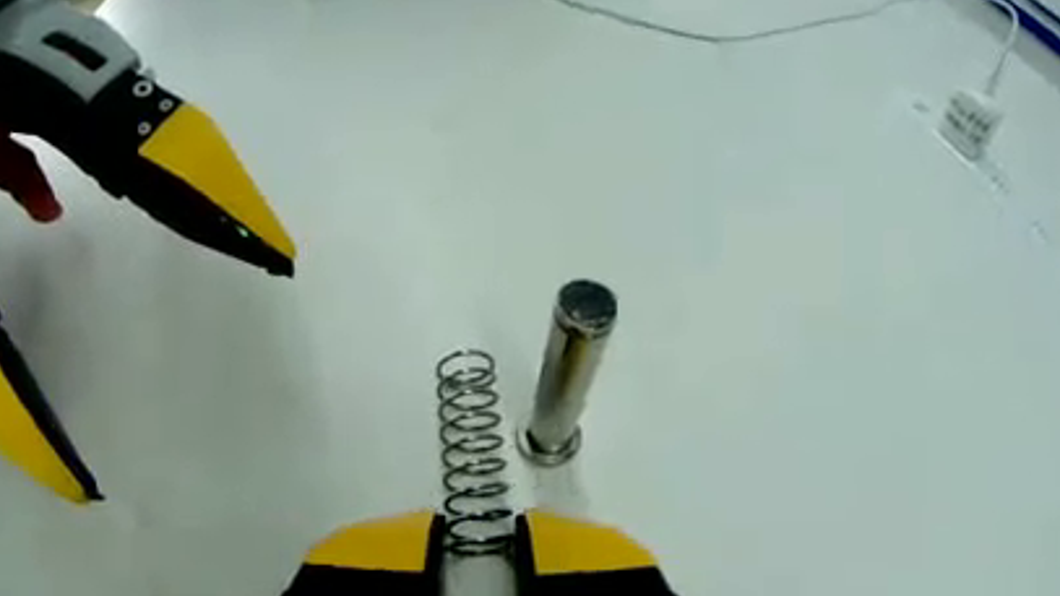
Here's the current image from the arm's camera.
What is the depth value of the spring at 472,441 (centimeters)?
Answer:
Approximately 13.6 cm.
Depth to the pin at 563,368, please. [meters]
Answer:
Approximately 0.102 m.
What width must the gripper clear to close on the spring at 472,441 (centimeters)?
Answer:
Approximately 1.6 cm.
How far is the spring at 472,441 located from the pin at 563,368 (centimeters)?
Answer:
Approximately 4.7 cm.
